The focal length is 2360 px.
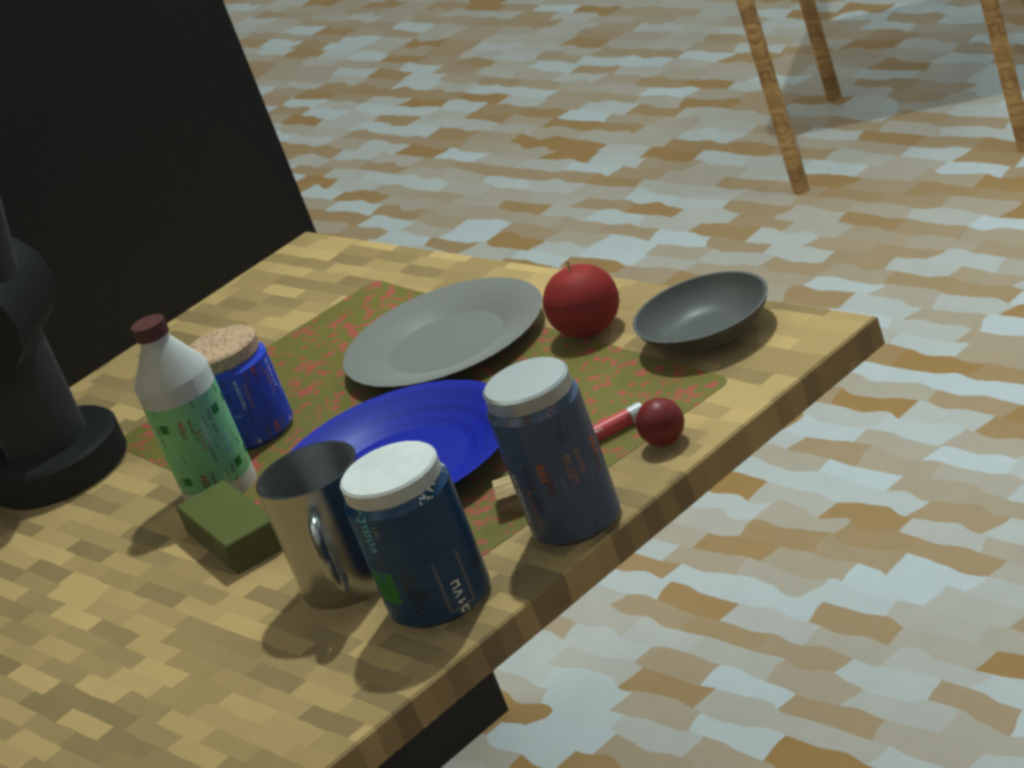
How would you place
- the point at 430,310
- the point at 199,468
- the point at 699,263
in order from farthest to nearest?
the point at 699,263 > the point at 430,310 > the point at 199,468

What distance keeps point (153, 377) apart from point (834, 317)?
589 millimetres

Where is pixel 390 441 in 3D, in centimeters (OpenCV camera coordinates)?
(-10.7, 5.1, 207.8)

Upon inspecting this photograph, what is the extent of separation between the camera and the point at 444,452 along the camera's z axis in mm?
2026

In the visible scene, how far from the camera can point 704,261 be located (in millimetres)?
3856

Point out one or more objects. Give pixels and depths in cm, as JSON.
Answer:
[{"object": "jar", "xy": [551, 451], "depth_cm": 178.5}]

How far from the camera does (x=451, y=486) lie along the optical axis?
1.769 meters

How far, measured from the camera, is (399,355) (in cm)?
223.0

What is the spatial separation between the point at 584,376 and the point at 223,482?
1.080ft

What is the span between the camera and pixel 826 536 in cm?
301.6

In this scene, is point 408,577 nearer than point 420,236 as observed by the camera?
Yes

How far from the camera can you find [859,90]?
4.277m

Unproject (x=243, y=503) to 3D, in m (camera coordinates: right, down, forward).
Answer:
(-0.229, 0.102, 2.008)

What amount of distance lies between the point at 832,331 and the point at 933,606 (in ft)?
2.937

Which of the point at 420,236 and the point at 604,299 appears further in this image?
the point at 420,236

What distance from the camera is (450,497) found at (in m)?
1.763

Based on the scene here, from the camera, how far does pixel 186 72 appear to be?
2478mm

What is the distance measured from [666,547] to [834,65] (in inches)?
62.56
